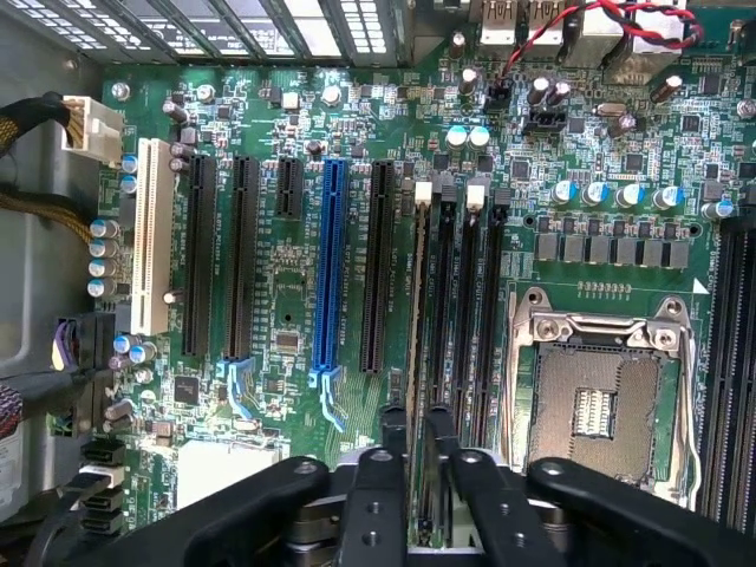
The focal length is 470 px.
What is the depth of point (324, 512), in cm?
9.3
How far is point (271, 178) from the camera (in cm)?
20.8
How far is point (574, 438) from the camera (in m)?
0.195
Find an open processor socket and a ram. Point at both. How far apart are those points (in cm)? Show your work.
Open processor socket: at (597, 402), depth ≈ 19.4 cm
Ram: at (416, 307), depth ≈ 19.9 cm
Gap in the image plane ≈ 8.5 cm
Depth gap = 19.9 − 19.4 = 0.5 cm
Total distance = √(gap in the image plane² + depth gap²) = √(8.5² + 0.5²) = 8.5 cm
